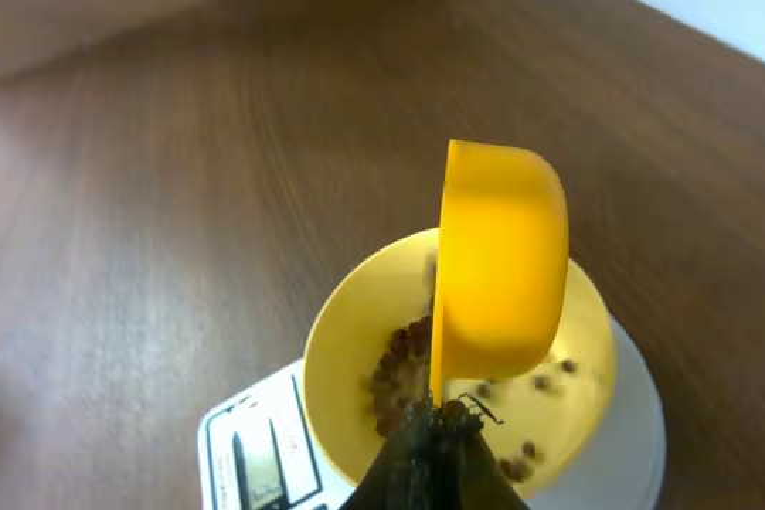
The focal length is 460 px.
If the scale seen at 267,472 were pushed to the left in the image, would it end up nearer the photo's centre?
no
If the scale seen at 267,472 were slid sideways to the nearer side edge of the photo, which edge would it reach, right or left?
left
